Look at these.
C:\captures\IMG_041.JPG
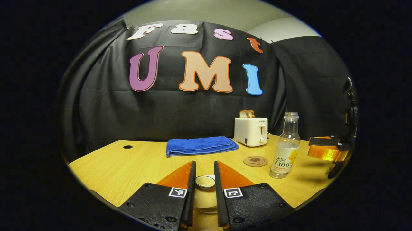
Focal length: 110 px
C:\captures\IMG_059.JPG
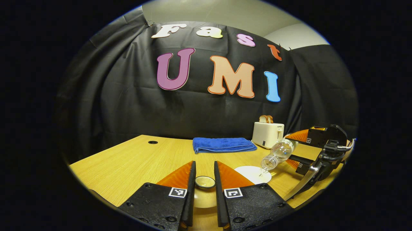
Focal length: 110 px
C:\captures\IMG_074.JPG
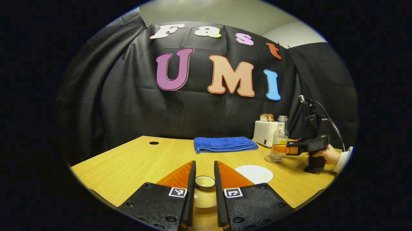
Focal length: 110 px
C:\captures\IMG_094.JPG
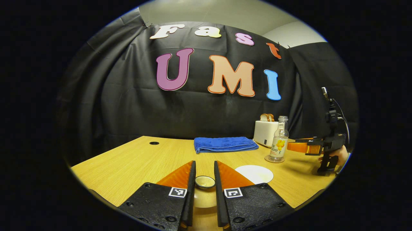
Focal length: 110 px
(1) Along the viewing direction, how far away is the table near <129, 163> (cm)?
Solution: 22.7
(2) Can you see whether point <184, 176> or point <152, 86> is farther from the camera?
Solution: point <152, 86>
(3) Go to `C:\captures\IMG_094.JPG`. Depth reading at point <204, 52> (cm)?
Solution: 59.1
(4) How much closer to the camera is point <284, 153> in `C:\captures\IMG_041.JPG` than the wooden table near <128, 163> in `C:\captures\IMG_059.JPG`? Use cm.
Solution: 5.7
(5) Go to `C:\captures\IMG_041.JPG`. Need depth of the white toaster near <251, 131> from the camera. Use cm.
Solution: 45.9
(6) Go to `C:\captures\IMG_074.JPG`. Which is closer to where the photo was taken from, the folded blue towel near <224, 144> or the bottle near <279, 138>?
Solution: bottle
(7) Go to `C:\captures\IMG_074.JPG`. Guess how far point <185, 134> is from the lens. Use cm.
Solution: 63.3
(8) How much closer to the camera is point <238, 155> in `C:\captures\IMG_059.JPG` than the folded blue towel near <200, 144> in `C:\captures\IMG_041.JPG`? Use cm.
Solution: 6.5
